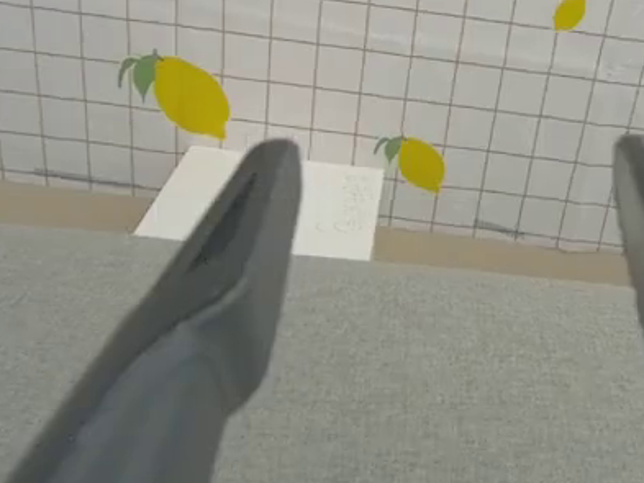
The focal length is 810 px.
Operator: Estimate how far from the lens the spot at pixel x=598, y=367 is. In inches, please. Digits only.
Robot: 13.1
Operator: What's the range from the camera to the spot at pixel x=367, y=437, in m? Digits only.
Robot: 0.294
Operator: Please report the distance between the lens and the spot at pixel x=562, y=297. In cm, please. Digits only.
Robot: 38.0
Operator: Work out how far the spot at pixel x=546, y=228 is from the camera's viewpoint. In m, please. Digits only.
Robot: 0.922
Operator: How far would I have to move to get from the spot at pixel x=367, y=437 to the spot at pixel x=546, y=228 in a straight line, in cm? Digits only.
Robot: 67.8
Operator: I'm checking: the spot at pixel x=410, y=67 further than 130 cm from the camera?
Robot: no
